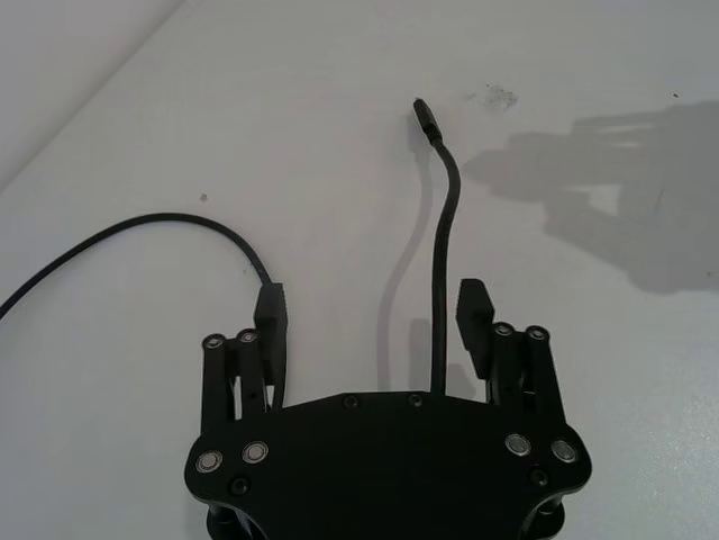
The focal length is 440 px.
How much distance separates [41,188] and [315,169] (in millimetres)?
223

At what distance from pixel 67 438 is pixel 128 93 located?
278 millimetres

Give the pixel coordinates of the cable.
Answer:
[444, 236]

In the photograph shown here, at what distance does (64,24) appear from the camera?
33.5cm

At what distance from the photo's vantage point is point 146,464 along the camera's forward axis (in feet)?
0.803

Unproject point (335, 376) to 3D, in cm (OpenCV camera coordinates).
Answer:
(-1.3, 5.7, 24.1)

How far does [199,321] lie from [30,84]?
0.758 ft

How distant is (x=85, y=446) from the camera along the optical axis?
255mm

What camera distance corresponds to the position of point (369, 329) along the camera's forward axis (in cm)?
24.8

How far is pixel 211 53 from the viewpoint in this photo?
0.391m

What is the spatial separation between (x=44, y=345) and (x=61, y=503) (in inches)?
4.05

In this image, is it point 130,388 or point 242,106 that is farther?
point 242,106

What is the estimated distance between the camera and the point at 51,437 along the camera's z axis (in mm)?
260

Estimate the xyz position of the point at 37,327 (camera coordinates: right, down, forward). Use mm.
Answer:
(-218, 38, 298)

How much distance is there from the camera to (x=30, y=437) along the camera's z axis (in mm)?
262

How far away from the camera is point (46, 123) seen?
34.9cm

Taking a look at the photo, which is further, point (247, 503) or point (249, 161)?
point (249, 161)

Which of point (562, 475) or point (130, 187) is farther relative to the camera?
point (130, 187)
